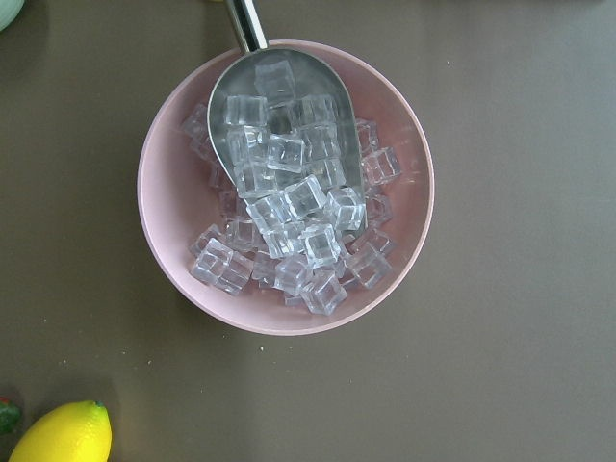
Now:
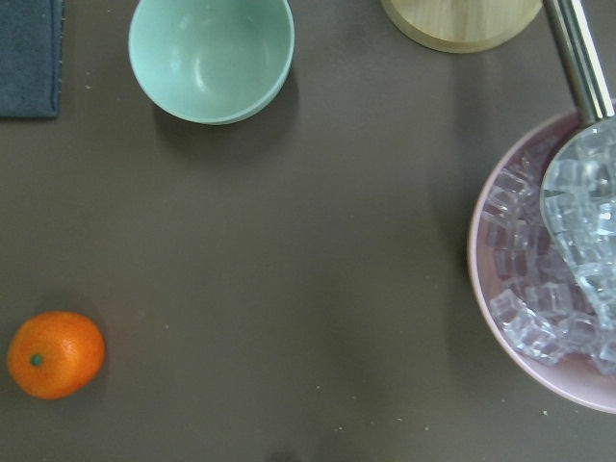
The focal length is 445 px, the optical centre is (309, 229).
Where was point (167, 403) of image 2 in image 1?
out of view
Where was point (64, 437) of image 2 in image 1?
out of view
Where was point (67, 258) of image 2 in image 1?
out of view
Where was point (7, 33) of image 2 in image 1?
out of view
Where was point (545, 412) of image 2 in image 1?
[261, 348]
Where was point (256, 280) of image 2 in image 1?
out of view
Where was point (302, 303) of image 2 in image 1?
[34, 234]
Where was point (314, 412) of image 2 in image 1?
[38, 344]
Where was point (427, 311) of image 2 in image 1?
hidden
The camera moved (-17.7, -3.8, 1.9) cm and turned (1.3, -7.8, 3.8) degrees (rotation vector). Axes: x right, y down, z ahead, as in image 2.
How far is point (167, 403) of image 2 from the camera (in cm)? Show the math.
Match in image 1: out of view, so can't triangulate
Depth by eye ≈ 40.5 cm
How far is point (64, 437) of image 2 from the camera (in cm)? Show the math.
Match in image 1: out of view, so can't triangulate
Depth by eye ≈ 41.3 cm
